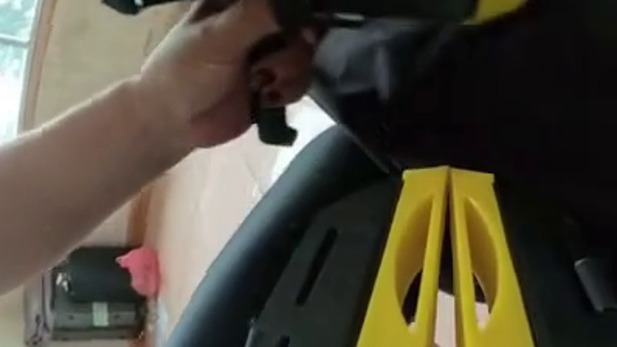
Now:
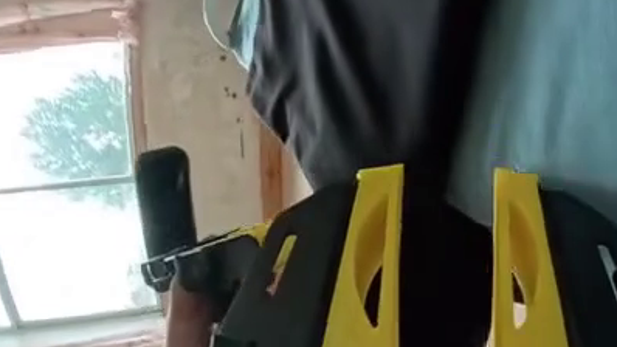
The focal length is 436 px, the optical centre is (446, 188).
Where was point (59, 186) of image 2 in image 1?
out of view
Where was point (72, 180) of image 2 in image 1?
out of view
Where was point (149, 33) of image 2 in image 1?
out of view
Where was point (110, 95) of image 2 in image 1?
out of view
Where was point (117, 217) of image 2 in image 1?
out of view
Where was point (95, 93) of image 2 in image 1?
out of view
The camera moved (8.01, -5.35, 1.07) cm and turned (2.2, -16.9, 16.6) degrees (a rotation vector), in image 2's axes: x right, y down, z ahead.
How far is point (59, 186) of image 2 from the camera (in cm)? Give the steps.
Same point in image 1: out of view, so can't triangulate
Estimated depth ≈ 301.3 cm
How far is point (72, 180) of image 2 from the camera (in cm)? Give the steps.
Same point in image 1: out of view, so can't triangulate
Estimated depth ≈ 306.5 cm
